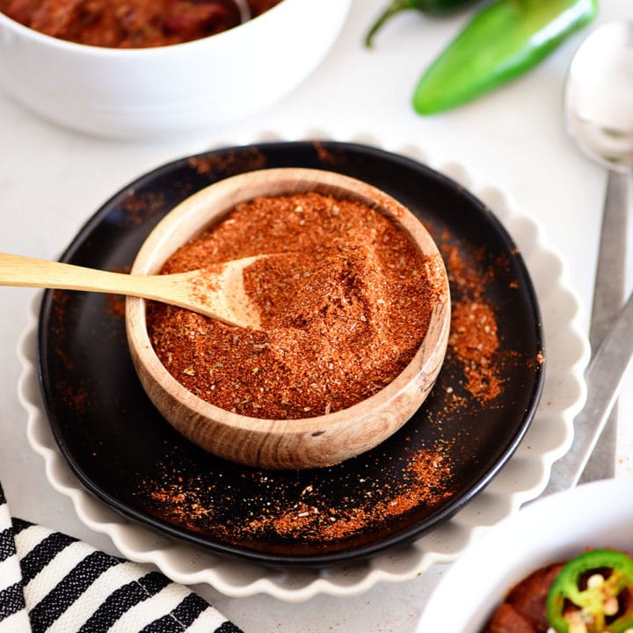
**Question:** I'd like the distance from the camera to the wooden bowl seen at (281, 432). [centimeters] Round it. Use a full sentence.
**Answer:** The range from the camera to the wooden bowl seen at (281, 432) is 36 cm.

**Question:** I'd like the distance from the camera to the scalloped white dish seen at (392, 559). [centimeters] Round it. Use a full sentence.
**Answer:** The range from the camera to the scalloped white dish seen at (392, 559) is 38 cm.

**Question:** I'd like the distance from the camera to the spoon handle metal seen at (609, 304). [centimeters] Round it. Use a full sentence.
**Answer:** The range from the camera to the spoon handle metal seen at (609, 304) is 44 cm.

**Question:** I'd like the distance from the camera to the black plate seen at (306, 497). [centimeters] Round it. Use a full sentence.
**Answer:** The range from the camera to the black plate seen at (306, 497) is 38 cm.

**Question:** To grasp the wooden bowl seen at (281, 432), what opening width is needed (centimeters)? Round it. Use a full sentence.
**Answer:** To grasp the wooden bowl seen at (281, 432), the gripper must open about 10 cm.

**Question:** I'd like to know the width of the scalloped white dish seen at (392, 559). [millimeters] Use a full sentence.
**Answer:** The scalloped white dish seen at (392, 559) measures 157 mm across.

